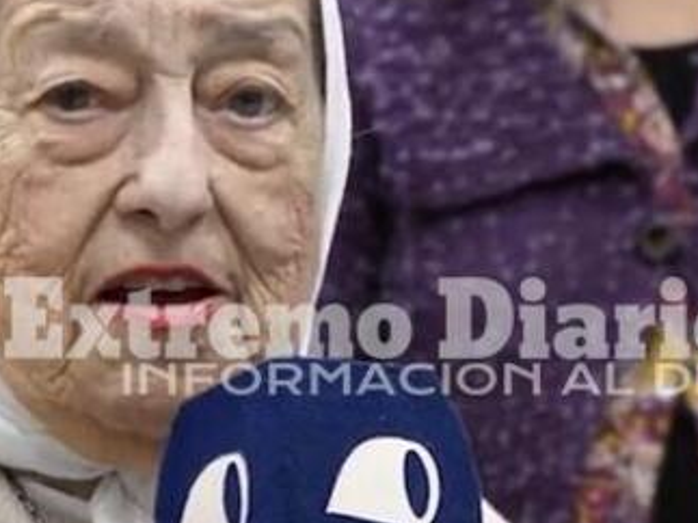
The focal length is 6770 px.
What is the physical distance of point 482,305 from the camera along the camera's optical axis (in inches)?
205

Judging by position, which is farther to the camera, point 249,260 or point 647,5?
point 647,5

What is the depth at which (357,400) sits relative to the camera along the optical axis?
3.15 m

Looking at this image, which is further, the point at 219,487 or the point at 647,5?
the point at 647,5

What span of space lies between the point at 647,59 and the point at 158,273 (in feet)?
6.18

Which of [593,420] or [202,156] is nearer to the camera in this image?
[202,156]

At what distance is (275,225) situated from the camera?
3.62 metres

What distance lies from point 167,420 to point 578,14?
6.02ft

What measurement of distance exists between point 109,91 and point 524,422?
5.55 feet

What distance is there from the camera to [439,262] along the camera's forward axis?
525 cm

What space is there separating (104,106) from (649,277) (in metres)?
1.72

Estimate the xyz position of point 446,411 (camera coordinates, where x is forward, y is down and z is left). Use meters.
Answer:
(3.23, 0.07, -0.05)

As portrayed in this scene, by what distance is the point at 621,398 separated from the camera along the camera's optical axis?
5186mm

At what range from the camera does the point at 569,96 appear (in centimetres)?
529

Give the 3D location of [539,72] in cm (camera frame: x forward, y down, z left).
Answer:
(531, -15, -15)

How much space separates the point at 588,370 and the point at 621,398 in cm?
7

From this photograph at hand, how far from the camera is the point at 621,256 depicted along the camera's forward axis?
17.3 ft

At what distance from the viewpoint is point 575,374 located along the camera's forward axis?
17.1 ft

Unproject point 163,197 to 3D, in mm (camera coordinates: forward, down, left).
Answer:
(3493, -33, 96)

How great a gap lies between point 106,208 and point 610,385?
1.72m

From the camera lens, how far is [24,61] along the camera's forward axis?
11.7ft
